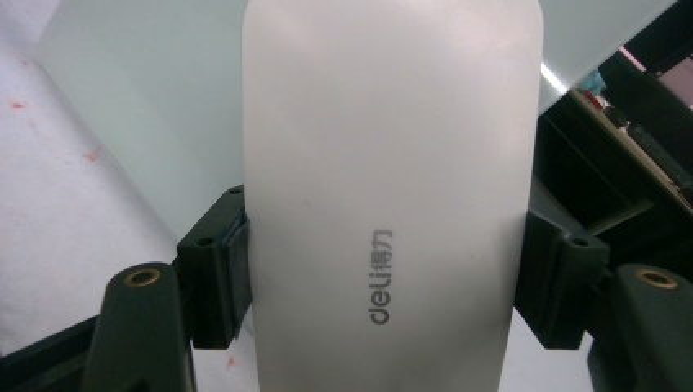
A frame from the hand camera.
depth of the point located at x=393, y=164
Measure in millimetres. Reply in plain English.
The distance between the lens and the point located at x=393, y=164 is 77 mm.
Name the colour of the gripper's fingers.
Black
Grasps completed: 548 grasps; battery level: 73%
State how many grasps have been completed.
548 grasps have been completed.
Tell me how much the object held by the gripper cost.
I can't tell its price from the photo.
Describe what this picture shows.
A black two-fingered gripper holds a pale, smooth object with rounded corners and a deli logo, above a white surface with a pale greenish panel and some dark clutter at the right.
